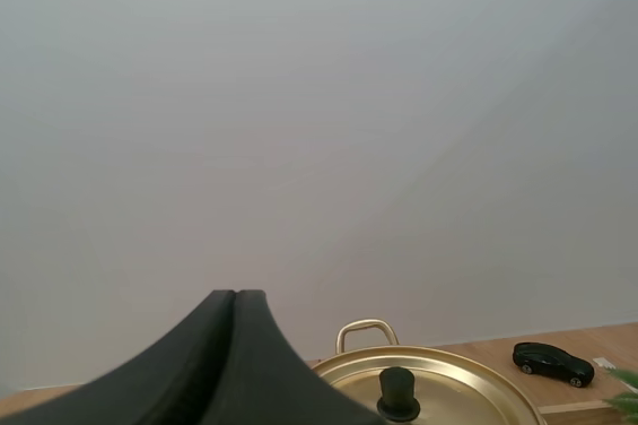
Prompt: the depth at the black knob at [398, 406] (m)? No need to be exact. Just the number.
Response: 0.28

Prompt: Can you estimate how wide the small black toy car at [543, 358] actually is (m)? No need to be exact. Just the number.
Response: 0.03

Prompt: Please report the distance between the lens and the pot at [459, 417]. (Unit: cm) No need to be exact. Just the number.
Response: 28

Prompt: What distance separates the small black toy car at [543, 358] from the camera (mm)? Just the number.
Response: 423

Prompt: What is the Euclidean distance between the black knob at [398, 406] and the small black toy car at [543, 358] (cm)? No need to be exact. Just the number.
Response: 23

